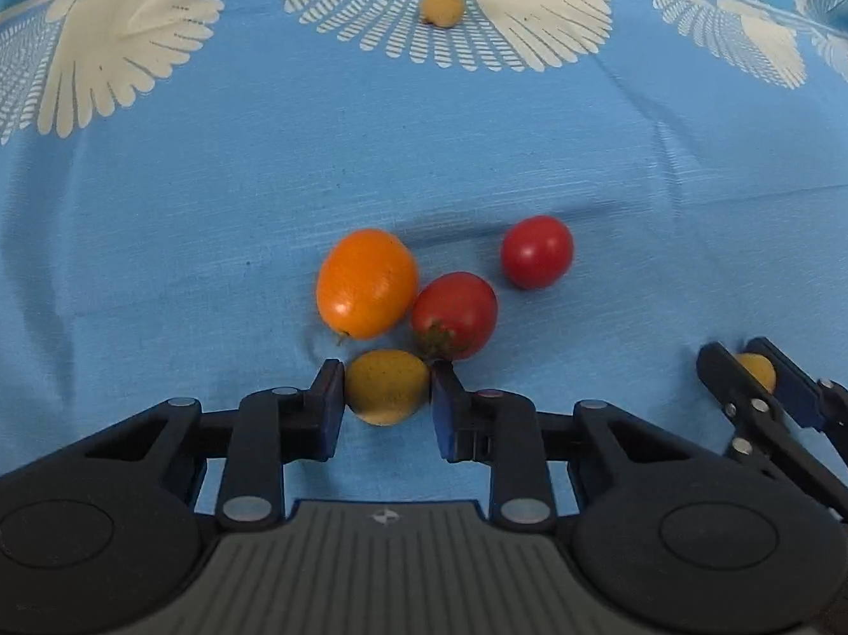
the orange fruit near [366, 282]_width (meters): 0.03
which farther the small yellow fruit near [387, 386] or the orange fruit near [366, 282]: orange fruit
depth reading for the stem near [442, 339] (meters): 0.16
